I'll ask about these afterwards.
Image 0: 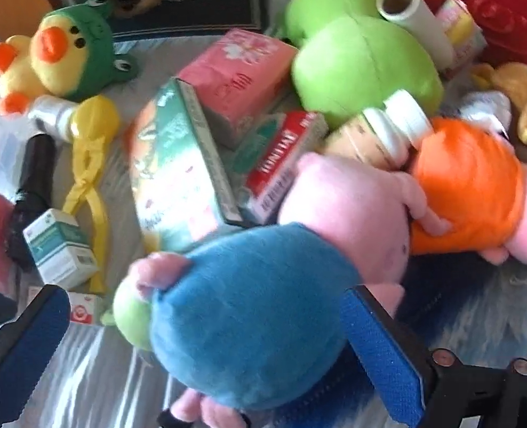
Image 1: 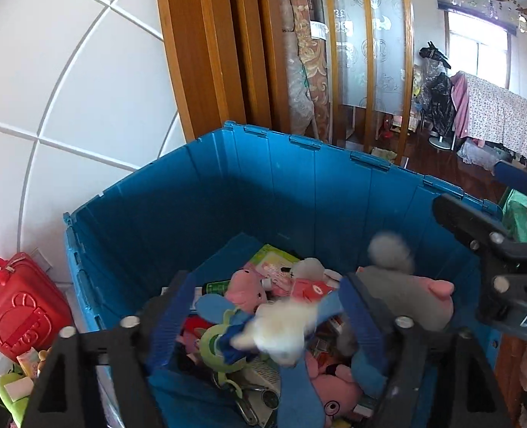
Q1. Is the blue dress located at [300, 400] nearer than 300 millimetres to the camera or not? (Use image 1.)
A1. Yes.

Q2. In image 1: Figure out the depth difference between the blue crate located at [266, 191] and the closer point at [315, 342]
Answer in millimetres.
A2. 151

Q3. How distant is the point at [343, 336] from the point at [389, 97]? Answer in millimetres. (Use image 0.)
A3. 184

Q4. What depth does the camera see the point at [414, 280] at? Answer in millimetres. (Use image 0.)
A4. 243

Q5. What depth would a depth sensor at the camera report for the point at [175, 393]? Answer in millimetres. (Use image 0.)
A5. 225

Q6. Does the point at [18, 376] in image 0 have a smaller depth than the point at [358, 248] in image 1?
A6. Yes.

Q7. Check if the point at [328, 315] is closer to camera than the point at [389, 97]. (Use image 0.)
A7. Yes.

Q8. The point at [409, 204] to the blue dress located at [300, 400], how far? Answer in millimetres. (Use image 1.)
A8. 291

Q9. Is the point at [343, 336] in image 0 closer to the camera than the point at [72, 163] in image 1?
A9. Yes.

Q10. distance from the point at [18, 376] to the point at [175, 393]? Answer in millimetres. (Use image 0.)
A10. 192

